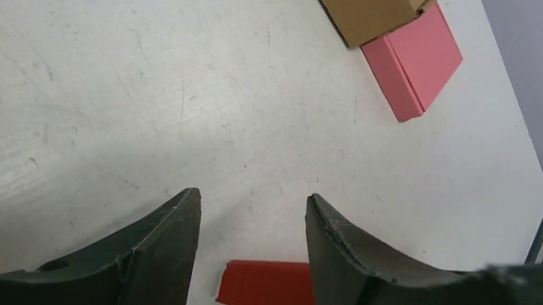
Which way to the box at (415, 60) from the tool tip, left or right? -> Should be right.
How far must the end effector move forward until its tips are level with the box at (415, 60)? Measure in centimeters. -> 19.6 cm forward.
